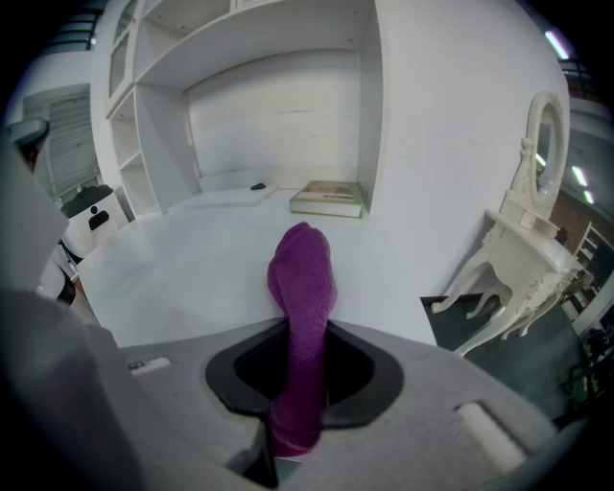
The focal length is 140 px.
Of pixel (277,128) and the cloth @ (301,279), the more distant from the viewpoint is pixel (277,128).
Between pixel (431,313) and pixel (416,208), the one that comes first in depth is pixel (416,208).
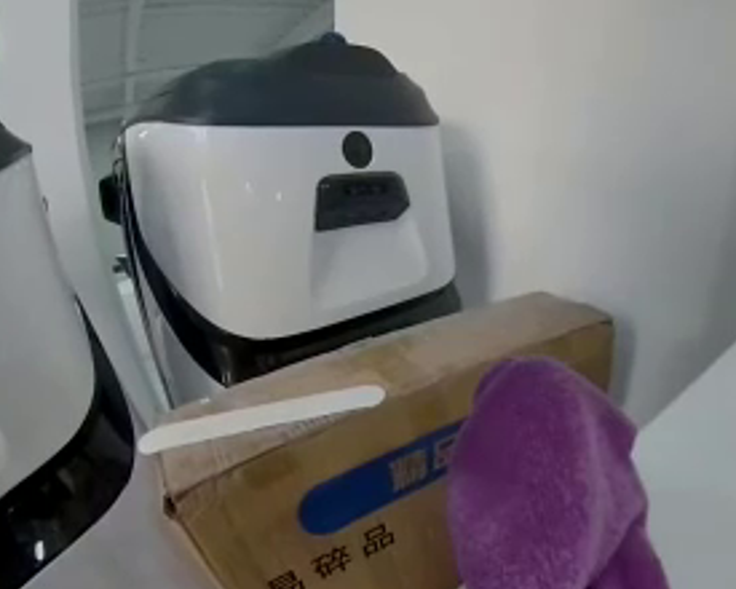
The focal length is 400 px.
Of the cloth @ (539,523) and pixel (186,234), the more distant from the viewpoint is pixel (186,234).
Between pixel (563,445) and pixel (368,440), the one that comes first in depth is pixel (563,445).
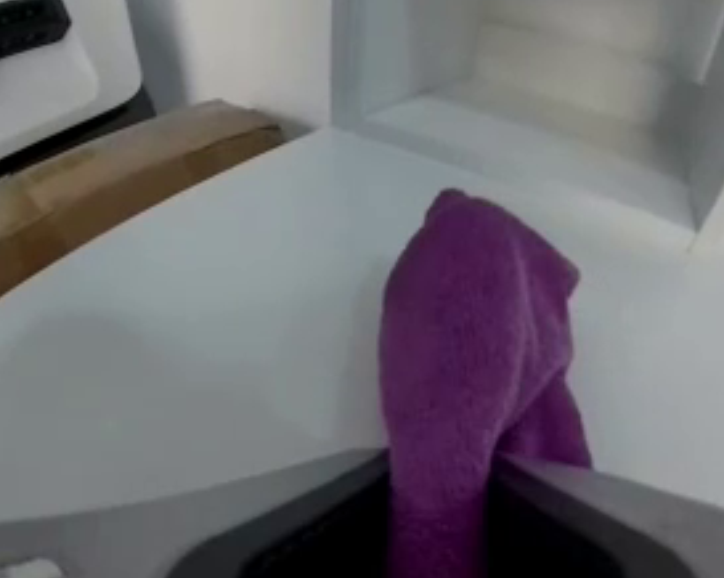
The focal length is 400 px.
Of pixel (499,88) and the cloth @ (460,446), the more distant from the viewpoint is pixel (499,88).
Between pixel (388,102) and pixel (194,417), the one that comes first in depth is pixel (194,417).
